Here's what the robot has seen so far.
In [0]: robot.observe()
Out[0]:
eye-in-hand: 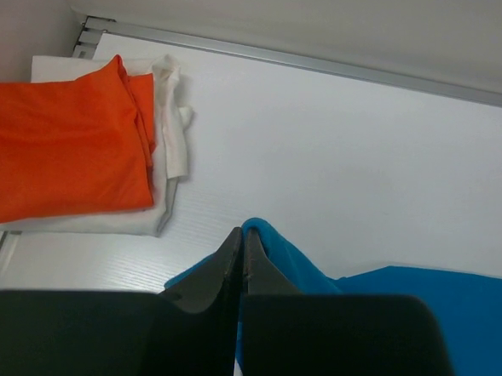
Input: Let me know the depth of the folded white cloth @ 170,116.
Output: 44.6 cm
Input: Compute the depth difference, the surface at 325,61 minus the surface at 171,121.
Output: 9.3 cm
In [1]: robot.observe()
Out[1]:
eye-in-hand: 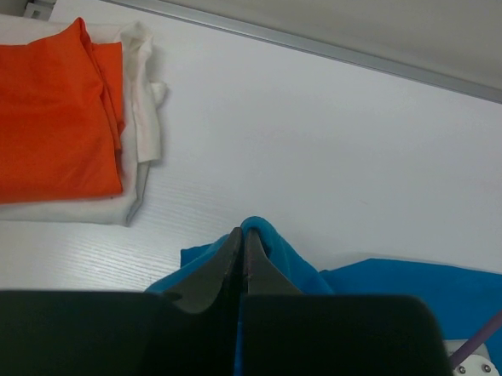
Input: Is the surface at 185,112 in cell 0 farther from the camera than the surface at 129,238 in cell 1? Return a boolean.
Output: true
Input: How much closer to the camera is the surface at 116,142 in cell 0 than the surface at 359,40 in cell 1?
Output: 10.0 cm
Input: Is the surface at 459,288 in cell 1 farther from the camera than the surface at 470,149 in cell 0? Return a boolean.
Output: false
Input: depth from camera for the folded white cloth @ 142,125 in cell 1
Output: 39.6 cm
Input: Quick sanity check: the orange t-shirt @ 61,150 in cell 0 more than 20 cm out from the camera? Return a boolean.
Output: true
